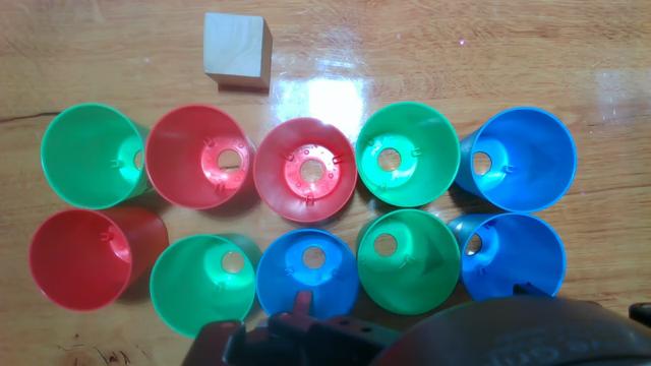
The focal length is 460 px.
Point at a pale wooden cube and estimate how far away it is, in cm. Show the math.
Position in the image: (236, 48)
Edges: (203, 49), (270, 52)
Apparent span = sqrt((270 - 203)**2 + (52 - 49)**2) = 67 px
True span ~ 5.6 cm
Distance = focal length * true span / apparent span = 460 * 5.6 / 67 = 38.4 cm
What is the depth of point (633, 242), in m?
0.426
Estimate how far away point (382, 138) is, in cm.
42.2
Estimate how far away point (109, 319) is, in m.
0.431
